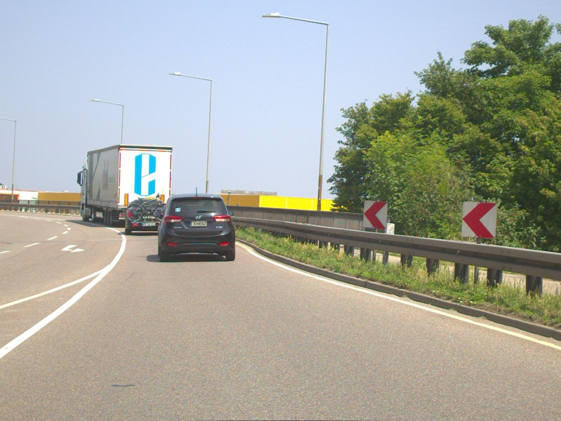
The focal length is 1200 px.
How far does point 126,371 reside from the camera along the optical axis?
33.9ft

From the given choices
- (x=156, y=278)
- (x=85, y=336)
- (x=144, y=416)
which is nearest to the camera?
(x=144, y=416)

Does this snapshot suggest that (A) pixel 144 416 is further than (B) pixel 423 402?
No

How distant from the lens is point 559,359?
11395 mm

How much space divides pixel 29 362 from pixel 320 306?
639cm

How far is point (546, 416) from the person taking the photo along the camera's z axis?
8.40 meters

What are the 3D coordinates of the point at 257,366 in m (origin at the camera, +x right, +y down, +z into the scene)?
(-0.21, 1.39, 10.80)

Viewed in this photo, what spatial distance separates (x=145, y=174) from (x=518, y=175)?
26085mm

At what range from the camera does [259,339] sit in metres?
12.8

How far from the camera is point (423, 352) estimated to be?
11889 mm

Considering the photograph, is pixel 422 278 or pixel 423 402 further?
pixel 422 278

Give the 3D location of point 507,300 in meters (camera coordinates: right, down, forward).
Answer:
(2.96, 1.16, 15.62)

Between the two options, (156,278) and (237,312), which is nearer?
(237,312)

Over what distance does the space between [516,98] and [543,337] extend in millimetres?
31079

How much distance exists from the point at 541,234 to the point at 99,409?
83.8 feet

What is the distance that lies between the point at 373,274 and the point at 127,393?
37.9 ft

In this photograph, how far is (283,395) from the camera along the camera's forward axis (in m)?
9.15

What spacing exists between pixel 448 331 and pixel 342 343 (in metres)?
1.75

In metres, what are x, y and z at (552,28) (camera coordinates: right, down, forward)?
(10.52, -6.98, 46.50)

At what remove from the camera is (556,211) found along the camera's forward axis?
33529 millimetres

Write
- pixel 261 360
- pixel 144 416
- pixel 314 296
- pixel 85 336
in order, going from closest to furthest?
pixel 144 416 → pixel 261 360 → pixel 85 336 → pixel 314 296

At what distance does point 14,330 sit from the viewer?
44.3ft

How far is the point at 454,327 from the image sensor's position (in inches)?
559
